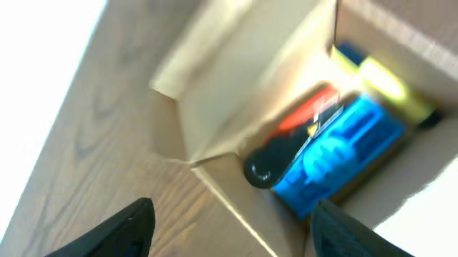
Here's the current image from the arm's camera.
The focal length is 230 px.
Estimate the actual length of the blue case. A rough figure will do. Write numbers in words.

fourteen centimetres

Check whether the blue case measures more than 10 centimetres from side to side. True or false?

false

